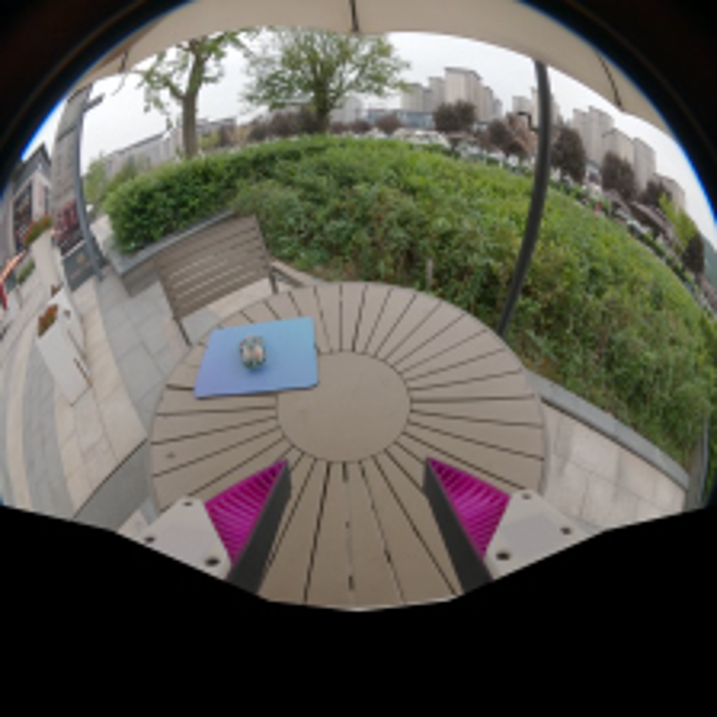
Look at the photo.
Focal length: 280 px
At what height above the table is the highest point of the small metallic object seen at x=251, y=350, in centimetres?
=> 4.2 cm
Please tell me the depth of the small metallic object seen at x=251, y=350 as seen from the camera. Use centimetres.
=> 53.7 cm
